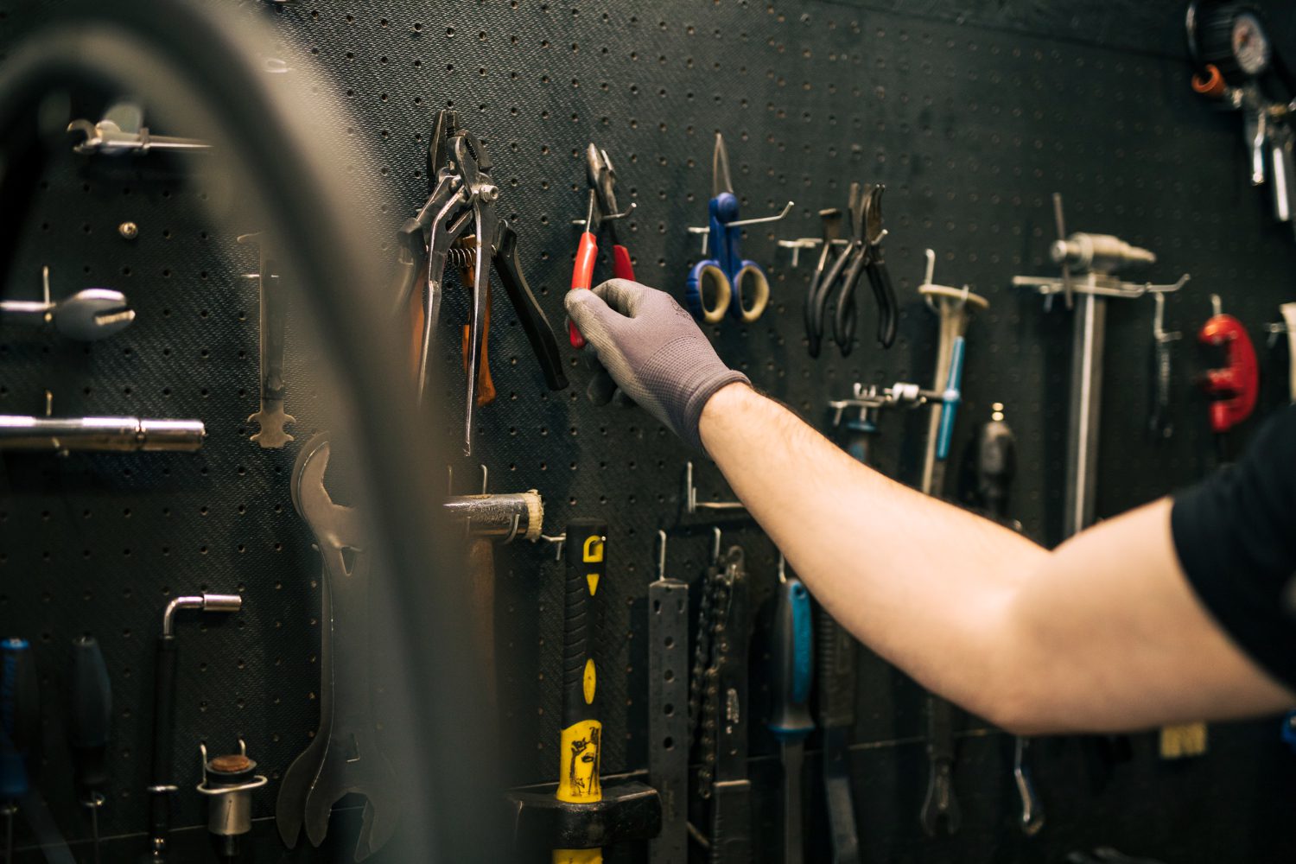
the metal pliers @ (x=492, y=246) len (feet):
0.9
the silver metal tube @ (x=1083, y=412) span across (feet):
0.1
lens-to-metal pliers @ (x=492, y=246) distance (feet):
4.4
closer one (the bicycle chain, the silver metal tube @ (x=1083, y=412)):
bicycle chain
